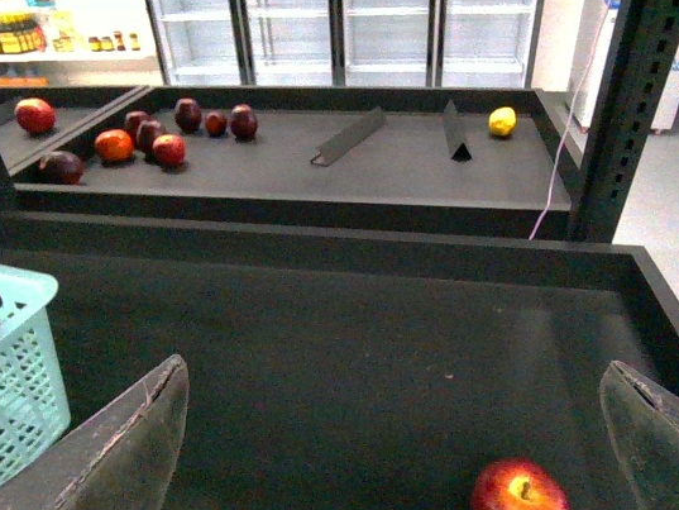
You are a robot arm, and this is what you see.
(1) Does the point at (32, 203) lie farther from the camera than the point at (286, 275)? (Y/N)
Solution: Y
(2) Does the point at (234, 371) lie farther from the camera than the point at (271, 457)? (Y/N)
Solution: Y
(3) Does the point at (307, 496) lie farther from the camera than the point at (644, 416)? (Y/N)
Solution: Y
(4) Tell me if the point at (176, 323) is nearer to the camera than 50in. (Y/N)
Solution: Y
